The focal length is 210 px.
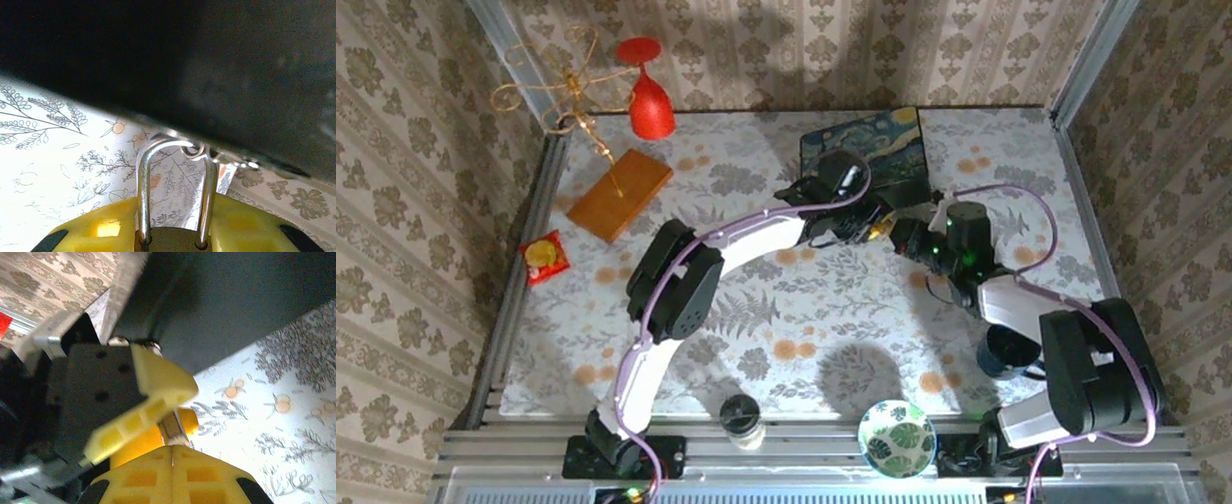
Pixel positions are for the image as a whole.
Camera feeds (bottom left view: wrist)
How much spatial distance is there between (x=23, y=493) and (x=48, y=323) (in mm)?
109

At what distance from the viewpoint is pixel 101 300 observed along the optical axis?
54.9 centimetres

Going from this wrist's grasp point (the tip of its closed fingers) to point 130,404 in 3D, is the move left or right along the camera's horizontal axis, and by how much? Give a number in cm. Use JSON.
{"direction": "left", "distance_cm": 1.7}

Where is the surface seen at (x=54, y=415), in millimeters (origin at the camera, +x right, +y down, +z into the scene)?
(-50, 16, 88)

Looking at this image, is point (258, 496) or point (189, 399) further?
point (189, 399)

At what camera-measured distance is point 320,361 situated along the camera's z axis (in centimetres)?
15.5

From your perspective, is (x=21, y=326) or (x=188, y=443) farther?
(x=21, y=326)

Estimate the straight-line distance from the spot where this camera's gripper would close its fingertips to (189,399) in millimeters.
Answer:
29

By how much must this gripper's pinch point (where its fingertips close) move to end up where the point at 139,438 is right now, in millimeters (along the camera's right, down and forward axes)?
(-18, 0, 26)

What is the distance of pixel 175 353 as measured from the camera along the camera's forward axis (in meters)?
0.171

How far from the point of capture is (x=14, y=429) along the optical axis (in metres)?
0.080

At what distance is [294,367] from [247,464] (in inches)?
3.51

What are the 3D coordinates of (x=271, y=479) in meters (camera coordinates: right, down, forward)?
(0.077, 0.077, 0.153)

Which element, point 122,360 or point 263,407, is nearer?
point 122,360

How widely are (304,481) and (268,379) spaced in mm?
80

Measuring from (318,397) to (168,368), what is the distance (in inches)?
4.73

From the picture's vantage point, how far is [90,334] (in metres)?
0.166

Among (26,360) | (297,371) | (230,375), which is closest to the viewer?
(26,360)

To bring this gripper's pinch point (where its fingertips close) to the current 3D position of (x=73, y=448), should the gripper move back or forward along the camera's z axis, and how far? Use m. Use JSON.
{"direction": "back", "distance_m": 0.018}

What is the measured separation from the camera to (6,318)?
40.3cm

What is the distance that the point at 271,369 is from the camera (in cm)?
17.9

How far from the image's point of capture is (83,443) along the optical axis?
3.03 inches

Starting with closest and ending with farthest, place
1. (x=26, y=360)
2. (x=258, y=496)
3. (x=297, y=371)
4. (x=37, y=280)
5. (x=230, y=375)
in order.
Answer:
1. (x=258, y=496)
2. (x=26, y=360)
3. (x=297, y=371)
4. (x=230, y=375)
5. (x=37, y=280)

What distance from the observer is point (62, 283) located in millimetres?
559

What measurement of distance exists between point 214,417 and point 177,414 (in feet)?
0.354

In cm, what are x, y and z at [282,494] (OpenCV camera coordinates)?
(8.1, 8.4, 14.6)

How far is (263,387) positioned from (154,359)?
119 mm
